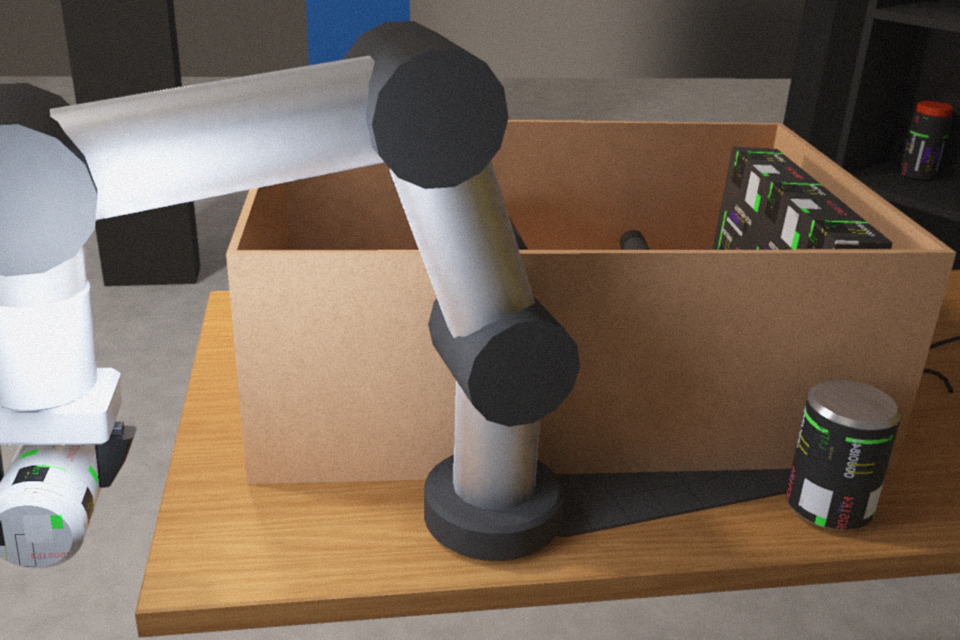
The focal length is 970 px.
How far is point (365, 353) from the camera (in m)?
0.803
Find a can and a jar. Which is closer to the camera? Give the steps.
Can: pixel (842, 454), depth ≈ 78.3 cm
Jar: pixel (47, 503), depth ≈ 61.0 cm
Compare the depths: 61.0 < 78.3
Closer: jar
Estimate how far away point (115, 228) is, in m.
2.734
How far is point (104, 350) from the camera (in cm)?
247.4
